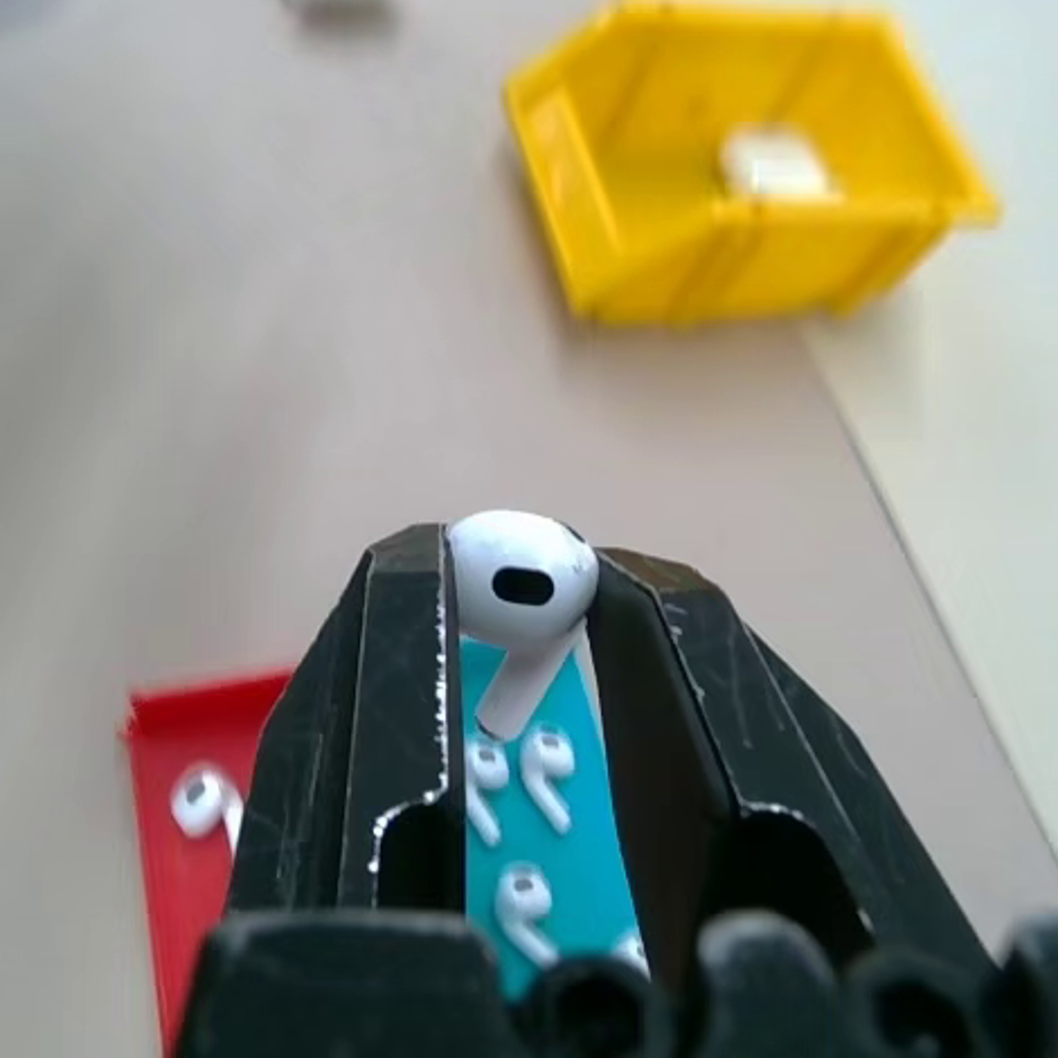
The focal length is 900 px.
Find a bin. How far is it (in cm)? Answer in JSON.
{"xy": [624, 118], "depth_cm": 39.3}
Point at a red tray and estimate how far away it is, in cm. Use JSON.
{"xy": [210, 721], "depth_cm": 26.8}
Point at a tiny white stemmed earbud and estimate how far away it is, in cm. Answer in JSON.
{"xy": [525, 899], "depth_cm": 26.2}
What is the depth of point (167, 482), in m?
0.297
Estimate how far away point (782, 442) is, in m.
0.367
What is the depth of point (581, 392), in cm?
35.1
